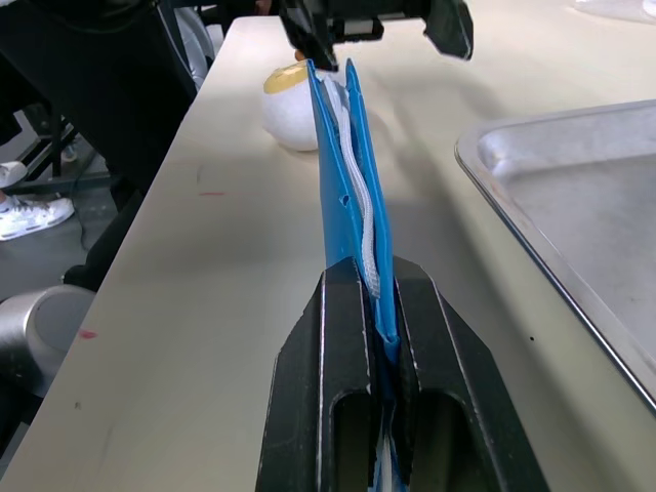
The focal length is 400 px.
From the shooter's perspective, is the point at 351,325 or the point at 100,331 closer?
the point at 351,325

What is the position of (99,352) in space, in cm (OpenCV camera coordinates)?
(-9.8, 4.7, 17.1)

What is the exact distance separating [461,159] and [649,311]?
0.373 ft

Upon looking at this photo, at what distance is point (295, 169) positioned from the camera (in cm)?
27.2

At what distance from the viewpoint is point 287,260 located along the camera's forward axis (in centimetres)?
20.4

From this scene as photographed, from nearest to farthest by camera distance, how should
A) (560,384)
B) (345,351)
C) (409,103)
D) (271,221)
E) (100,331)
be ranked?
(345,351) → (560,384) → (100,331) → (271,221) → (409,103)

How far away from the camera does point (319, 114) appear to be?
14.1 centimetres

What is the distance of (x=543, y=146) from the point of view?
0.825ft

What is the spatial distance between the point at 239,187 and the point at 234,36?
41.1 centimetres

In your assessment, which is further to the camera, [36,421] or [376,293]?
[36,421]

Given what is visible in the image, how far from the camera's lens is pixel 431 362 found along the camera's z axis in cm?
6.1

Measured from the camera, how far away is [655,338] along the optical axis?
151mm

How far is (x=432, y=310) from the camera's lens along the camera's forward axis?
2.74 inches

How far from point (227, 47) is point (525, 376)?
53.0 centimetres

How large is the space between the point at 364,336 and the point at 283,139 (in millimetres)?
233

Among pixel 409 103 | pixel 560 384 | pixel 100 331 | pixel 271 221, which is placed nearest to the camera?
pixel 560 384

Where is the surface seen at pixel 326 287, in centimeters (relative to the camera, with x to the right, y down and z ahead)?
(0.0, 0.8, 7.6)

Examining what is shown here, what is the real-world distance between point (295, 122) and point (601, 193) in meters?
0.189

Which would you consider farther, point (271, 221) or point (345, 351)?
point (271, 221)

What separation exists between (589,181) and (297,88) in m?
0.191

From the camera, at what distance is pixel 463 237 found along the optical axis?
20.4 centimetres

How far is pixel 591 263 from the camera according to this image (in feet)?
0.604

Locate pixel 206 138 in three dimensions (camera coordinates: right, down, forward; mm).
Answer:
(-97, -83, 321)
